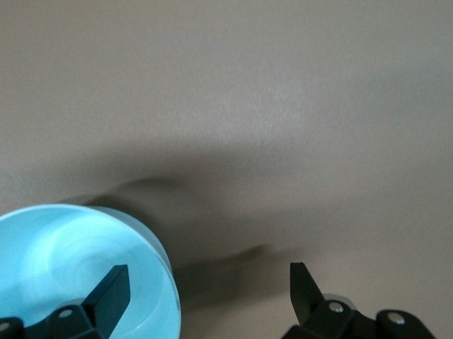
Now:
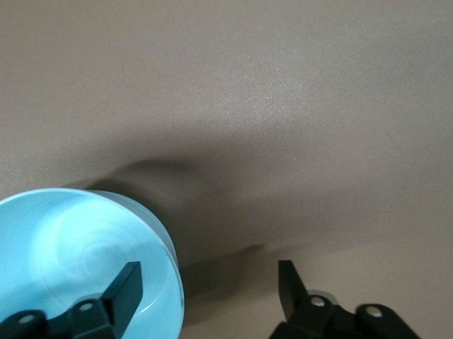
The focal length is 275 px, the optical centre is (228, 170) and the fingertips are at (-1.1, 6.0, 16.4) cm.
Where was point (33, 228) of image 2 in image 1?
[30, 242]
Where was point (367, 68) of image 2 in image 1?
[360, 103]
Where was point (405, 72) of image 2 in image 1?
[398, 107]
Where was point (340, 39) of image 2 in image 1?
[337, 75]
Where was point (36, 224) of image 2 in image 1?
[33, 238]
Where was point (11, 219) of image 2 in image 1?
[9, 234]
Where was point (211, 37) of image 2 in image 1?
[218, 65]
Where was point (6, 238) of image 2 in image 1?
[2, 252]
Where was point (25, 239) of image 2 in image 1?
[20, 252]
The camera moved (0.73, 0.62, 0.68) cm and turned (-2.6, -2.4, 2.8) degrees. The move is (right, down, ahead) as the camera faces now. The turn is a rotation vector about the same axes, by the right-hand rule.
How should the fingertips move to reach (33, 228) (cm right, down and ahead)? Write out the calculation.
In image 1: (30, 242)
Lens distortion: small
Without the rotation = (30, 242) rotated by (2.6, 2.4, -2.8) degrees = (52, 236)
Shift in x = 52 - 33 = 19 px
Pixels from centre = 52 - 228 = -176 px
Depth = (focal length * move right - pixels from centre * move ahead) / shift = (275 * 0.73 - (-176) * 0.68) / 19 = (200.75 - (-119.68)) / 19 = 320.43 / 19 = 16.9 cm
Right of the camera = (x - centre x) * depth / focal length = (33 - 228) * 16.9 / 275 = -12.0 cm
Down from the camera = (y - centre y) * depth / focal length = (228 - 170) * 16.9 / 275 = 3.6 cm
Offset = (right, down, depth) - fingertips = (-12.0, 3.6, 16.9) - (-1.1, 6.0, 16.4) = (-10.9, -2.4, 0.5) cm
Between the fingers? no
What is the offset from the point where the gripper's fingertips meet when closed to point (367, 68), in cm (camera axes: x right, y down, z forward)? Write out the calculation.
In image 1: (360, 103)
Lens distortion: small
Without the rotation = (360, 103) rotated by (2.6, 2.4, -2.8) degrees = (372, 81)
Shift in y = 81 - 68 = 13 px
Pixels from centre = 81 - 170 = -89 px
Depth = (focal length * move down - pixels from centre * move ahead) / shift = (275 * 0.62 - (-89) * 0.68) / 13 = (170.5 - (-60.52)) / 13 = 231.02 / 13 = 17.8 cm
Right of the camera = (x - centre x) * depth / focal length = (367 - 228) * 17.8 / 275 = 9.0 cm
Down from the camera = (y - centre y) * depth / focal length = (68 - 170) * 17.8 / 275 = -6.6 cm
Offset = (right, down, depth) - fingertips = (9.0, -6.6, 17.8) - (-1.1, 6.0, 16.4) = (10.1, -12.6, 1.4) cm
Between the fingers? no
